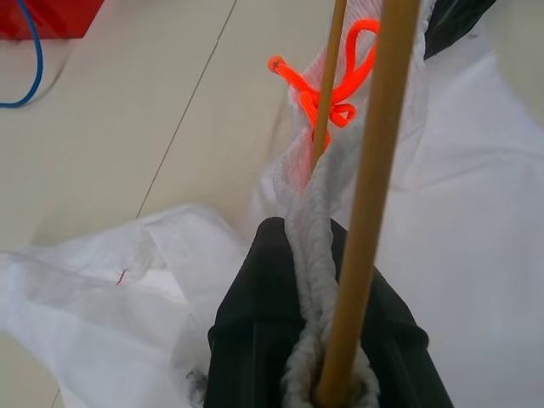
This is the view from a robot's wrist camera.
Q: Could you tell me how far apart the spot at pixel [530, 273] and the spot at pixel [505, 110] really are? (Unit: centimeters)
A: 10.3 cm.
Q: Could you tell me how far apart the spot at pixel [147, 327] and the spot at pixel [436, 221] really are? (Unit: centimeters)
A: 18.9 cm.
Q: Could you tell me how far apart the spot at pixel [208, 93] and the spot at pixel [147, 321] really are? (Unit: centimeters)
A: 19.6 cm.
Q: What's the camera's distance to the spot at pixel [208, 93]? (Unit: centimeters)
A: 30.0 cm.
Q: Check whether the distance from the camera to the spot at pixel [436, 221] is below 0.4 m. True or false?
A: True.
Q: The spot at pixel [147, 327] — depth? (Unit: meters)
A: 0.216 m.
